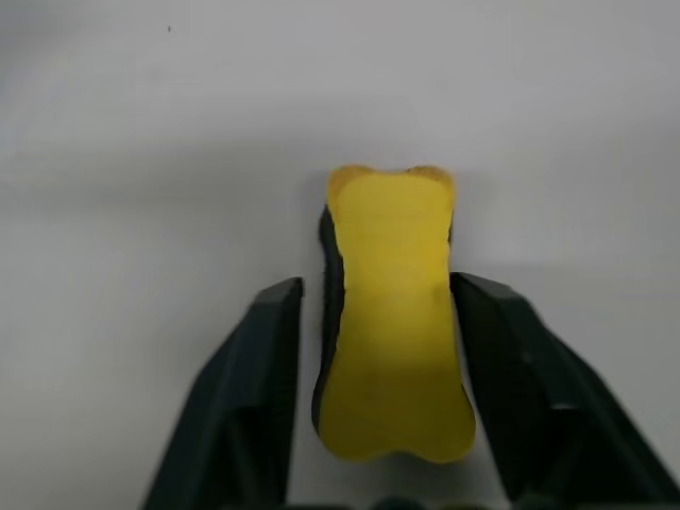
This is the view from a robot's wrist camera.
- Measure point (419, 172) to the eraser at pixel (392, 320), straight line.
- 0.042 m.
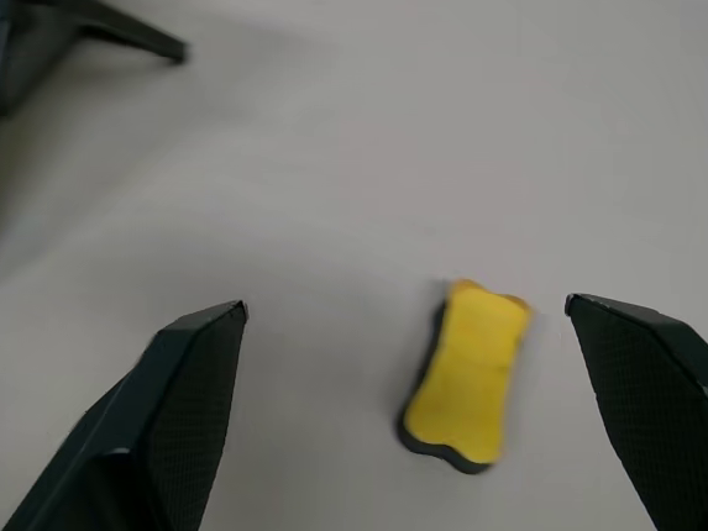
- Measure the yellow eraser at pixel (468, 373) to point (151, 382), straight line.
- 0.142 m.
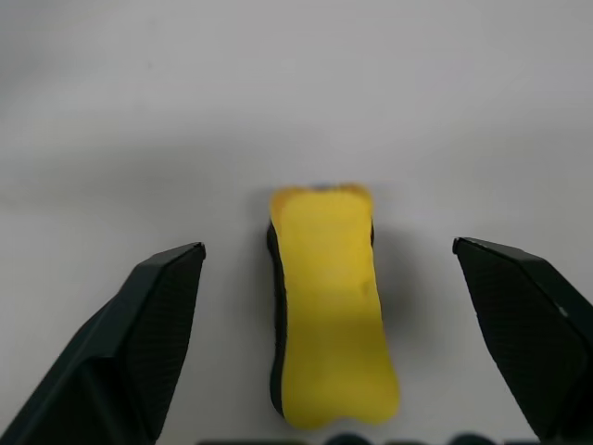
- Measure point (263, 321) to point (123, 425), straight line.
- 0.064 m.
